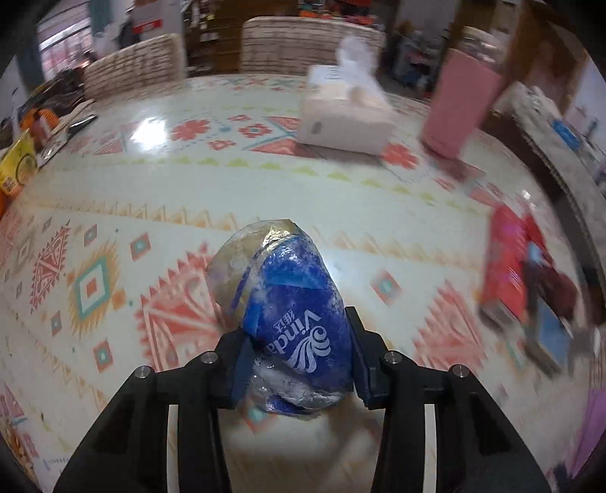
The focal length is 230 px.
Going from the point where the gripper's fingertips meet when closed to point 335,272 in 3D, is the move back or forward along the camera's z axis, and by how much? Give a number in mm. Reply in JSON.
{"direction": "forward", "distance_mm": 23}

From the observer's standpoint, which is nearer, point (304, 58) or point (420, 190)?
point (420, 190)

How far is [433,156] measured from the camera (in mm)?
245

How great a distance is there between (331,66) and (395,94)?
0.222 metres

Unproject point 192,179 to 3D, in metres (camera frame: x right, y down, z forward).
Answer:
(-0.099, -0.066, 0.188)

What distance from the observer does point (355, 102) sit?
176 millimetres

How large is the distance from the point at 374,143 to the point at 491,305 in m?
0.183

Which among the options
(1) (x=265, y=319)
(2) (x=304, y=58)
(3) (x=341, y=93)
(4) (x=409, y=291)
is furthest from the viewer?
(2) (x=304, y=58)

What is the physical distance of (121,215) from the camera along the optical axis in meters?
0.162

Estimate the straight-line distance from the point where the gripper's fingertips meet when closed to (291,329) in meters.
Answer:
0.040

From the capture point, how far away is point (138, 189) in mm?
179

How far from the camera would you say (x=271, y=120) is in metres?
0.248

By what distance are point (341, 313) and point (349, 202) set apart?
0.114 m

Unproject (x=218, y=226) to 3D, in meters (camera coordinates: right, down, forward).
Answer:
(-0.062, -0.019, 0.164)

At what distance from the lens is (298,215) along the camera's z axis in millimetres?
175

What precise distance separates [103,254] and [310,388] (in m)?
0.186

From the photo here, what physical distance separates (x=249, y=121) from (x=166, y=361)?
261 mm

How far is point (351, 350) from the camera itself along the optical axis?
92mm

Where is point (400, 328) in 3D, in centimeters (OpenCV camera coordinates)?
(6.5, 4.9, 13.6)

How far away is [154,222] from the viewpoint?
0.161 metres

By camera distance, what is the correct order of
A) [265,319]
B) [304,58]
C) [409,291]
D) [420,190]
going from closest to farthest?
[265,319] → [409,291] → [420,190] → [304,58]

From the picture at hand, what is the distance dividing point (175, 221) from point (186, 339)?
9.3 centimetres

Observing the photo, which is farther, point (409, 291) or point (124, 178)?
point (124, 178)

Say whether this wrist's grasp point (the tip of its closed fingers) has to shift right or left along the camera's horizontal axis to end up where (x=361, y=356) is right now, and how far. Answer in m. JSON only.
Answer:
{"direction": "right", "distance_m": 0.023}

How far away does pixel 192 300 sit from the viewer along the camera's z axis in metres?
0.135

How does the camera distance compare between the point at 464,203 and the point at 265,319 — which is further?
the point at 464,203

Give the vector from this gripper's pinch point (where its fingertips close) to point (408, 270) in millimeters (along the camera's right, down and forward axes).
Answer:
(79, -21, 28)
